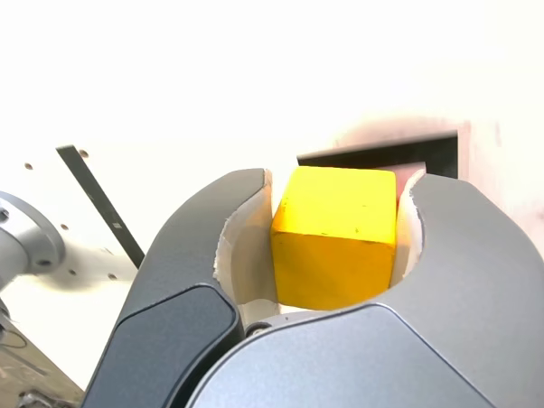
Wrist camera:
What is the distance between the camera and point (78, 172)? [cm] Estimated at 29.1cm.
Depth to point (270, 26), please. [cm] Point (270, 26) sits about 19.4cm away.
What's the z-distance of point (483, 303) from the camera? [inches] Approximately 2.4in.
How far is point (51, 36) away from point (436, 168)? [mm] It's about 260mm.
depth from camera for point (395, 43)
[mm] It's about 185mm away.
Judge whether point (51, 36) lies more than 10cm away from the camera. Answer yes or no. yes
